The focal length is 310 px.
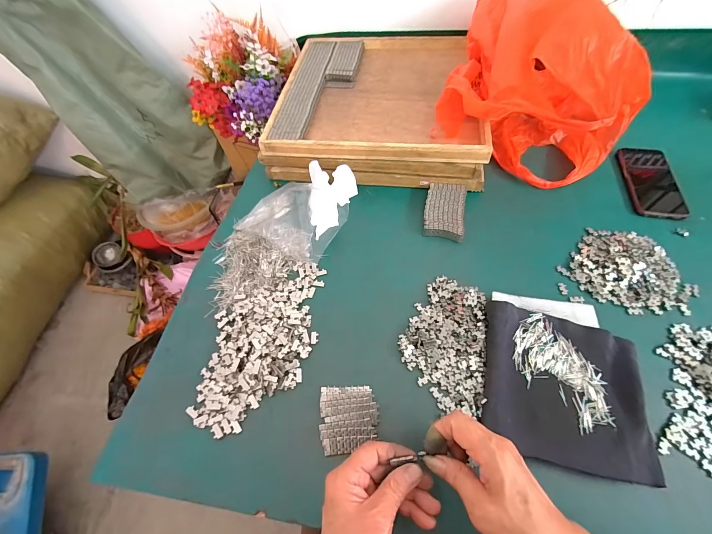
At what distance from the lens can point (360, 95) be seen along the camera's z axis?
63.5 centimetres

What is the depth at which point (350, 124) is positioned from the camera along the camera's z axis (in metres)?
0.59

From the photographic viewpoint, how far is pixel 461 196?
537 mm

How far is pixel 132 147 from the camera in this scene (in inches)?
34.26

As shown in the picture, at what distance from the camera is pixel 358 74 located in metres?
0.68

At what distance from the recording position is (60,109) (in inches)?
29.70

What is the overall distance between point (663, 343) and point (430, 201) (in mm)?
367

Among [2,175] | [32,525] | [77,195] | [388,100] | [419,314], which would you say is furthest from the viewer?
[77,195]

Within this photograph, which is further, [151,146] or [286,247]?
[151,146]

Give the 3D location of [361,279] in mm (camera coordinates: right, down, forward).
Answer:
(8, 20, 488)

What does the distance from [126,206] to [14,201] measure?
33.5 cm

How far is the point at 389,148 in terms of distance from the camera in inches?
20.56

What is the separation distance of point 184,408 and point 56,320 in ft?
4.07

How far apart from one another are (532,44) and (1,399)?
5.683 feet

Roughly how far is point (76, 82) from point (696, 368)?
129.2cm

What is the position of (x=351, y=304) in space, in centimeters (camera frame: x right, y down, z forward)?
(-0.6, 5.6, 46.7)

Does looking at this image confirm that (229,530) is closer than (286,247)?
No

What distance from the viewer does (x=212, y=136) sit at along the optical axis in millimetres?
925

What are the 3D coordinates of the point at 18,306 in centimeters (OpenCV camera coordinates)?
(-114.6, 13.6, 106.0)

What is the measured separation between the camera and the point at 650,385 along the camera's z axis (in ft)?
1.24

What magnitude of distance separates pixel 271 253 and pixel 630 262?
1.755ft

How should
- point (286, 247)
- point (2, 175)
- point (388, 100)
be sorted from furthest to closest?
1. point (2, 175)
2. point (388, 100)
3. point (286, 247)

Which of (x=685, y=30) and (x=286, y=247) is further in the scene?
(x=685, y=30)
